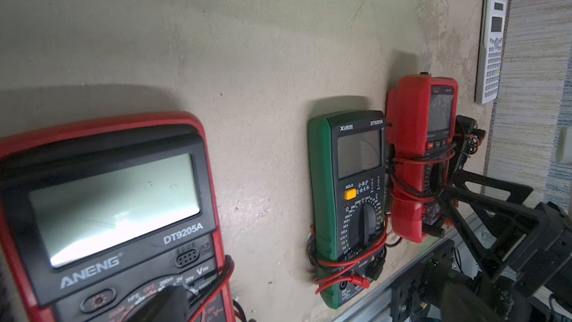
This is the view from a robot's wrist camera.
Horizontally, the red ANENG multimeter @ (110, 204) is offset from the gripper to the left.
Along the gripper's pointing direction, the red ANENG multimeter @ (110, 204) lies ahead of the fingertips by thirty-five millimetres.
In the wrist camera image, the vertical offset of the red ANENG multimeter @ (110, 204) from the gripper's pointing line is eleven millimetres up.
